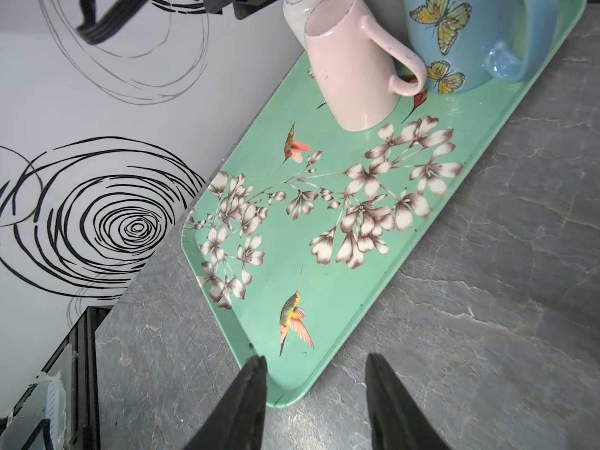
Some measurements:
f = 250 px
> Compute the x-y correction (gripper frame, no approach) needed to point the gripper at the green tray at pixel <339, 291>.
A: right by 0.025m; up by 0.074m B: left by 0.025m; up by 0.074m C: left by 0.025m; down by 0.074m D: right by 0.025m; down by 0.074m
D
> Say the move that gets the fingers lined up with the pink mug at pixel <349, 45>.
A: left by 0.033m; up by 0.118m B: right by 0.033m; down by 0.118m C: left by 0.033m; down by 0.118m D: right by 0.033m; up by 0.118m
D
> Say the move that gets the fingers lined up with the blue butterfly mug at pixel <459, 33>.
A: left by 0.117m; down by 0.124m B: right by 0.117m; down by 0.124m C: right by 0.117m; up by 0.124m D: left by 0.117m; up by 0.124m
C
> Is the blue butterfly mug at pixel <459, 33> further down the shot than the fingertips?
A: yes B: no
B
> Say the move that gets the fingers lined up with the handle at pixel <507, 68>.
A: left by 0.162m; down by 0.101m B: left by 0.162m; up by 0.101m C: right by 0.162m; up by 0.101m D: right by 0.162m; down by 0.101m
C
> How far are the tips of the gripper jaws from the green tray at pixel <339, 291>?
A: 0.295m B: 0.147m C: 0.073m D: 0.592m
B
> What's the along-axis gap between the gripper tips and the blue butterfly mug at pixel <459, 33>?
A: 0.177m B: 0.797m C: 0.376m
A
